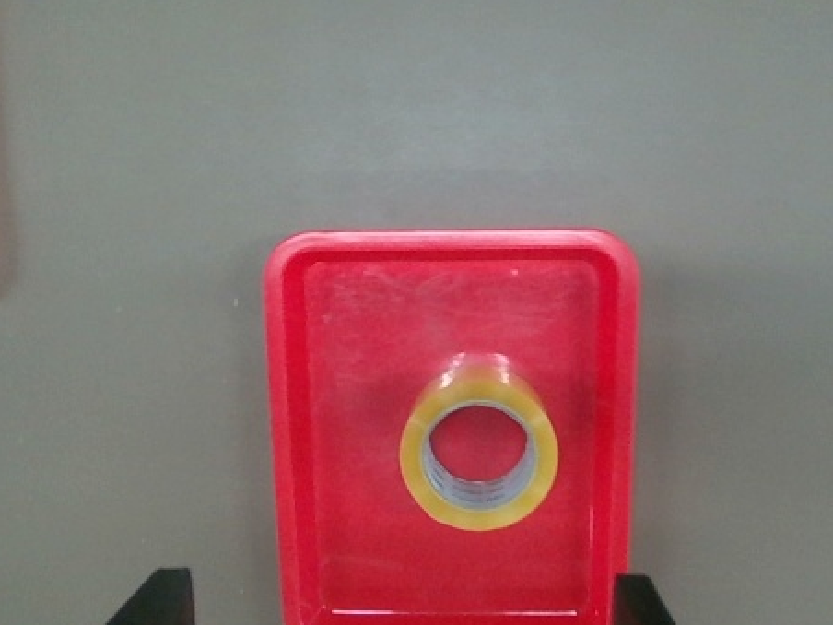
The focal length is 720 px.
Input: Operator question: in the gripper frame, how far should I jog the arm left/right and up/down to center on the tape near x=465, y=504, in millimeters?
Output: Right by 21 millimeters and down by 106 millimeters.
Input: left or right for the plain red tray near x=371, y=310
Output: Left.
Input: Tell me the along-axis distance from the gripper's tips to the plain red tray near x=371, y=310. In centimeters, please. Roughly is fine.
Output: 38 centimeters.
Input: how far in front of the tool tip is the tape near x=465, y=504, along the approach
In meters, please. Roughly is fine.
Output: 0.34 meters.
